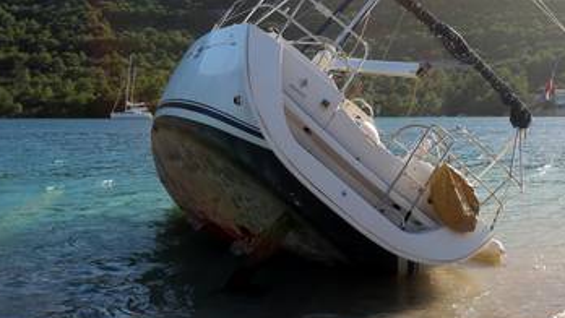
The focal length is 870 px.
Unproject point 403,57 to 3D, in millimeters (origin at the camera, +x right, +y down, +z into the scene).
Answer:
(9871, -8277, 70346)

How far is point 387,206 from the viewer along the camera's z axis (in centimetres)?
1087

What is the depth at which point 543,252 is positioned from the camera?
13.9 meters

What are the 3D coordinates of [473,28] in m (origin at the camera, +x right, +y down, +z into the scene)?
(17.50, -11.97, 78.71)

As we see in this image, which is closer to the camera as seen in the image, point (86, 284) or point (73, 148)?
point (86, 284)

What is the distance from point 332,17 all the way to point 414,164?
2391mm

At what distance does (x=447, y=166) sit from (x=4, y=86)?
7194cm

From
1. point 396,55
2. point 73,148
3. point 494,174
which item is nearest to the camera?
point 494,174

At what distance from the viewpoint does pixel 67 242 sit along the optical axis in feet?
49.5

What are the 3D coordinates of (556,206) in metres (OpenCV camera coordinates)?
(6.24, 1.09, 19.74)

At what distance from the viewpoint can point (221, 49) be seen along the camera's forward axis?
11375mm

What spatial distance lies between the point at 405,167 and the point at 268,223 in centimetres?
185

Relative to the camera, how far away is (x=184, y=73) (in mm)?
12590

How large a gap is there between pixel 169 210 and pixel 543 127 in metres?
57.2

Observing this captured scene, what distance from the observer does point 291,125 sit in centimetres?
1071

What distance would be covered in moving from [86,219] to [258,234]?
7.56m

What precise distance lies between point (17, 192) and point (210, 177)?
1287 cm

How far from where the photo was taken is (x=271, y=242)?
10484mm

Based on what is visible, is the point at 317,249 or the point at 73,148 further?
the point at 73,148

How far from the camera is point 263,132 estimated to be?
9934 mm

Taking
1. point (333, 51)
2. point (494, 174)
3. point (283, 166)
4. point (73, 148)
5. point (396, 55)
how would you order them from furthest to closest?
point (396, 55) > point (73, 148) > point (494, 174) > point (333, 51) > point (283, 166)

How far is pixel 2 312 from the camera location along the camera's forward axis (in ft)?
32.9

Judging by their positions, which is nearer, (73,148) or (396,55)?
(73,148)
